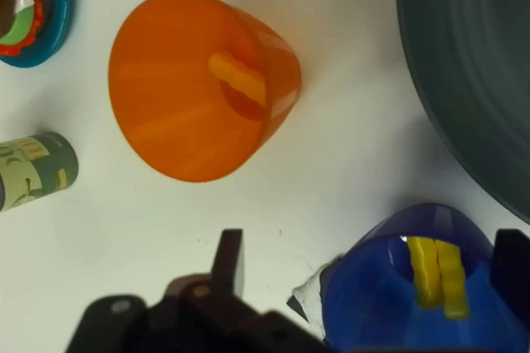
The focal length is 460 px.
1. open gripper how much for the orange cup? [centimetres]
8.0 centimeters.
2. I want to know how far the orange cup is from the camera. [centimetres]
25.1 centimeters.
